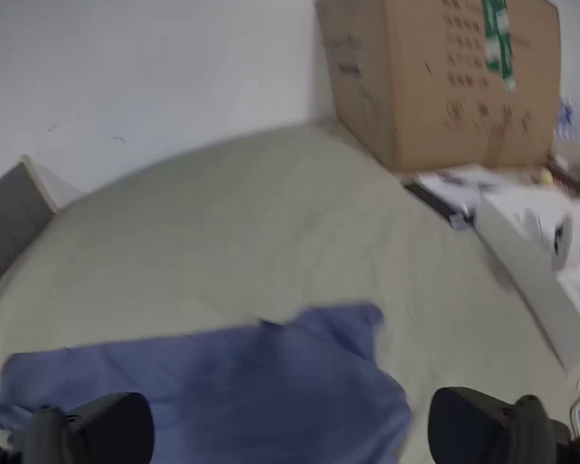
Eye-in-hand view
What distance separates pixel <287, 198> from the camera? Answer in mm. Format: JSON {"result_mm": 526}
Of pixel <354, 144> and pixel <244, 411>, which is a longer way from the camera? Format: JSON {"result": "pixel <354, 144>"}
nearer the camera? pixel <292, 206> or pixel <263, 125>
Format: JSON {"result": "pixel <292, 206>"}
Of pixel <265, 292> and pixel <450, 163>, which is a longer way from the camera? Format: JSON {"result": "pixel <450, 163>"}
